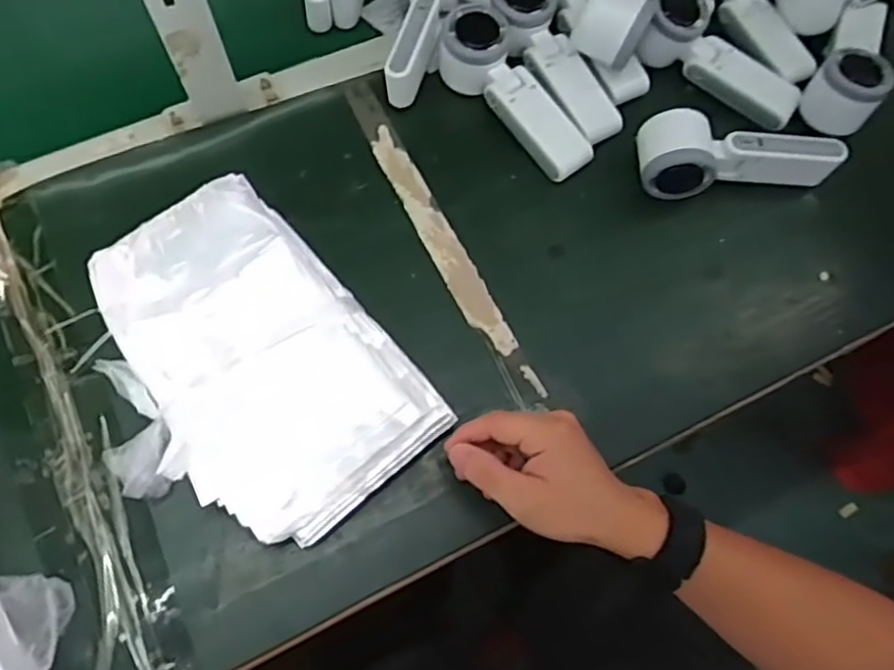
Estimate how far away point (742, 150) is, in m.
0.531
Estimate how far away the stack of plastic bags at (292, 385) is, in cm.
48.8
